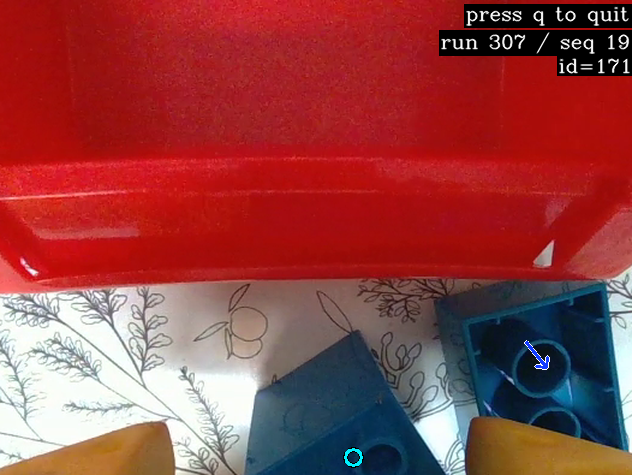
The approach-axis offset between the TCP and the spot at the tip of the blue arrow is 14 mm.
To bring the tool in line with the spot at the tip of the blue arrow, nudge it right.
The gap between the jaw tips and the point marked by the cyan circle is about 15 mm.
